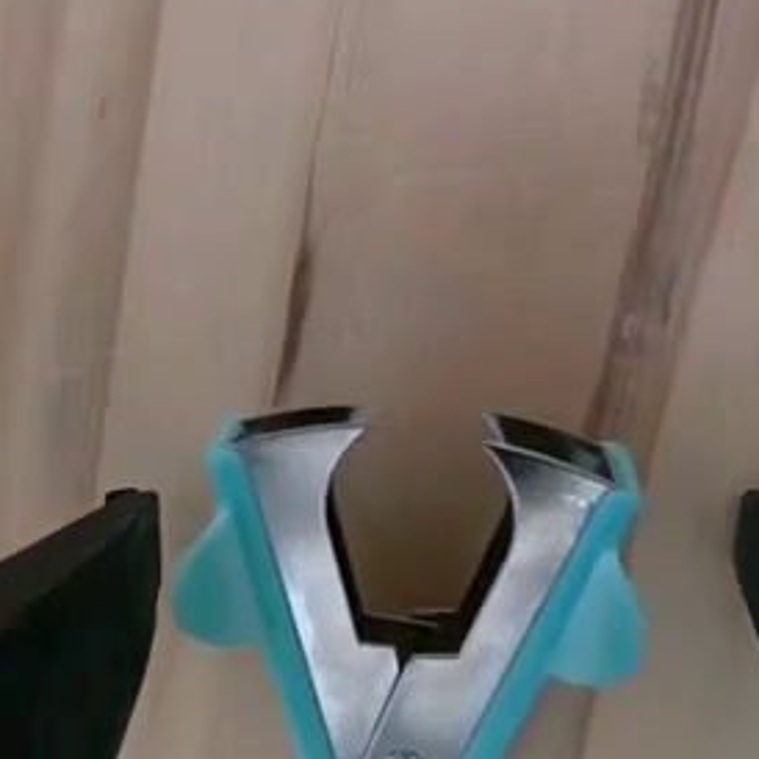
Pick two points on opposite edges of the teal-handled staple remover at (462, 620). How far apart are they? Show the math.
Real size ≈ 4.7 cm
Edges: (175, 606), (640, 630)
Apparent size = √((640 − 175)² + (630 − 606)²) = 466 px
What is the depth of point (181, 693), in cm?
12.2
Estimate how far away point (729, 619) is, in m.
0.114
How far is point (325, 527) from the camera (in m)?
0.098
